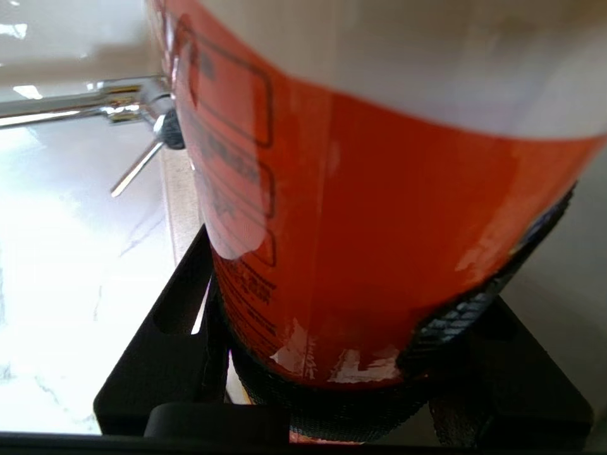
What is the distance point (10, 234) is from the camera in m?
0.460

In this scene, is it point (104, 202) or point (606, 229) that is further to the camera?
point (104, 202)

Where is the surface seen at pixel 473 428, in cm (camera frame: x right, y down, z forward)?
(2.9, 3.4, 7.0)

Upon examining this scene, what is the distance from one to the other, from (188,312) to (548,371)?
0.222ft

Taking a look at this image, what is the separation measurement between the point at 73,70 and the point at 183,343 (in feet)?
1.428

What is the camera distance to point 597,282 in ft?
1.119

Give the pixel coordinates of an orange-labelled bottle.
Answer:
(370,208)

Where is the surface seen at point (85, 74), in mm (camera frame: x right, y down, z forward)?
(-226, -159, 417)

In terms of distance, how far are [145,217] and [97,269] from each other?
9.9 centimetres

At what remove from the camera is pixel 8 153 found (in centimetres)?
41.4

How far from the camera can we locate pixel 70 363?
24.34 inches

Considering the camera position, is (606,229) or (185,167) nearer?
(606,229)

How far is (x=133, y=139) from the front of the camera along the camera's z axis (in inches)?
19.33

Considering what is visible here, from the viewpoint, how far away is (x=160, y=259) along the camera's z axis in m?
0.611

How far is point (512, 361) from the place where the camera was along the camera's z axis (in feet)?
0.242

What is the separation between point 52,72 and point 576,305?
0.531 meters

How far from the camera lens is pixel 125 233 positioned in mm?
550

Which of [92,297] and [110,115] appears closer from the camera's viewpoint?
[110,115]
